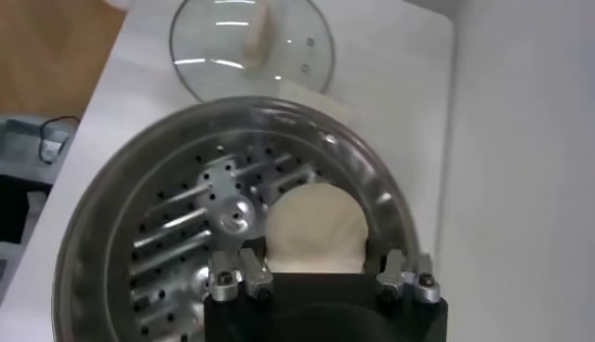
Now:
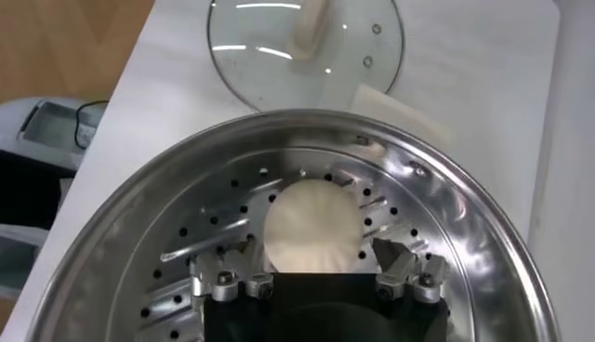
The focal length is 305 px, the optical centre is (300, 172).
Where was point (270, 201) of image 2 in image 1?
[226, 170]
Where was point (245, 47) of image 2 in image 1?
[204, 60]
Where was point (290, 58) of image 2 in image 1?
[242, 67]
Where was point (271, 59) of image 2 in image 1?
[226, 70]
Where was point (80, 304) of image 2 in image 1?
[89, 240]
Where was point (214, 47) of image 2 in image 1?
[176, 62]
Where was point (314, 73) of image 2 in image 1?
[262, 79]
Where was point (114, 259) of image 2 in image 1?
[110, 214]
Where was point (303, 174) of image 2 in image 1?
[250, 148]
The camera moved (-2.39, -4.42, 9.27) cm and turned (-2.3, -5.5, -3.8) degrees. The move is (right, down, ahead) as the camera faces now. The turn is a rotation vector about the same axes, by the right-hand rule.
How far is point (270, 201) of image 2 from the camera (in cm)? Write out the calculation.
In image 1: (226, 170)
Lens distortion: small
Corrected for the turn = (226, 170) rotated by (2.3, 5.5, 3.8) degrees = (257, 154)
Disparity in y = 154 - 201 = -47 px
Pixels from centre = 154 - 172 = -18 px
Depth = (focal length * move down - pixels from centre * move ahead) / disparity = (305 * (-4.42) - (-18) * 9.27) / (-47) = (-1348.1 - (-166.86)) / (-47) = -1181.24 / (-47) = 25.1 cm
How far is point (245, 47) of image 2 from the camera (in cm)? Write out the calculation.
In image 1: (204, 60)
Lens distortion: small
Corrected for the turn = (204, 60) rotated by (2.3, 5.5, 3.8) degrees = (242, 44)
Disparity in x = 242 - 245 = -3 px, too small to triangulate
Estimated depth ~ 43.2 cm
